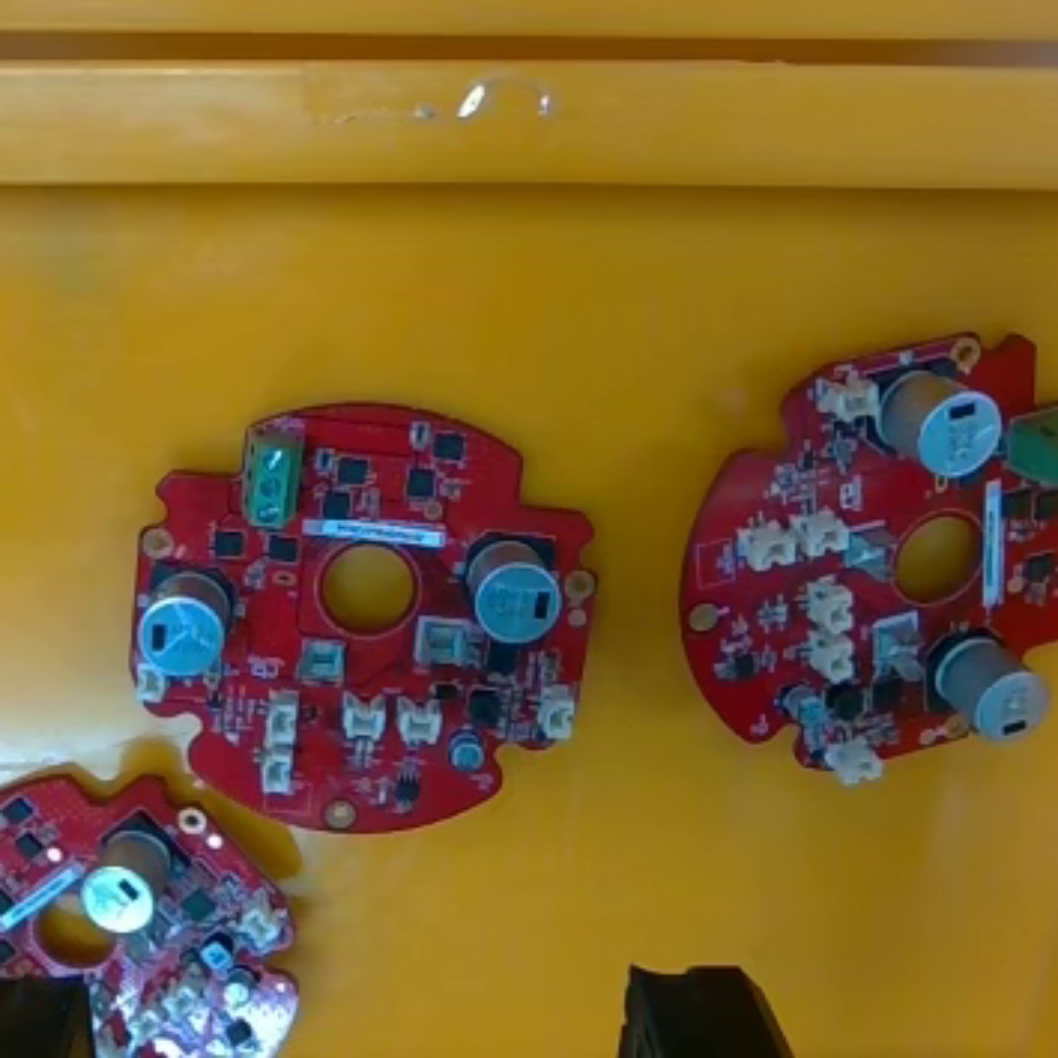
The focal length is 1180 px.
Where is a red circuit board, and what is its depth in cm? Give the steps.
Pixel: (751, 647)
Edge pixels: (687, 656), (1025, 483)
Apparent span = sqrt((1025 - 687)**2 + (656 - 483)**2) = 380 px
Real span ~ 7.5 cm
Distance from the camera = focal length * real span / apparent span = 1180 * 7.5 / 380 = 23.3 cm
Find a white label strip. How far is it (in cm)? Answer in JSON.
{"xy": [312, 527], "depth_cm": 23.2}
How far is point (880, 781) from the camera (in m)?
0.263
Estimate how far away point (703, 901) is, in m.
0.275
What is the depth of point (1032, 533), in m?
0.235
